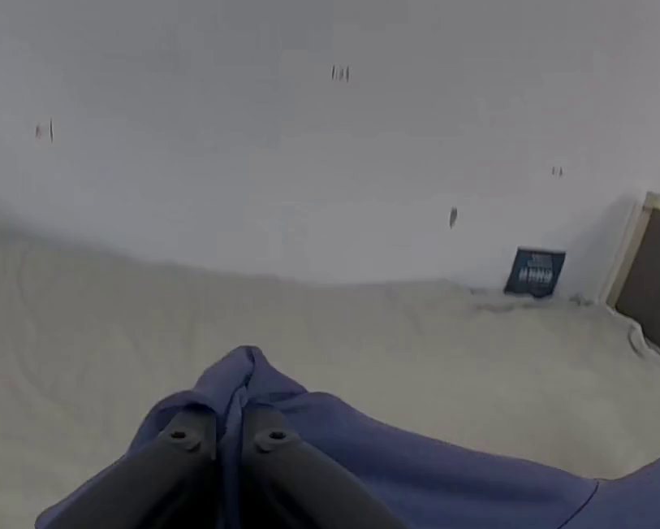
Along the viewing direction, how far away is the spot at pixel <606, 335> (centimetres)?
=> 107 cm
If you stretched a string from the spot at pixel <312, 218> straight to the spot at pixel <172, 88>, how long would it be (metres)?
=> 0.43 m
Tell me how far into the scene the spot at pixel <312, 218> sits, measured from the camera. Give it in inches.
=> 42 in
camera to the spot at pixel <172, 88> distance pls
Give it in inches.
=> 35 in
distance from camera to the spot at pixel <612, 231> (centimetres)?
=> 125 cm
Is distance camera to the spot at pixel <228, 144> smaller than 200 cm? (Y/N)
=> Y
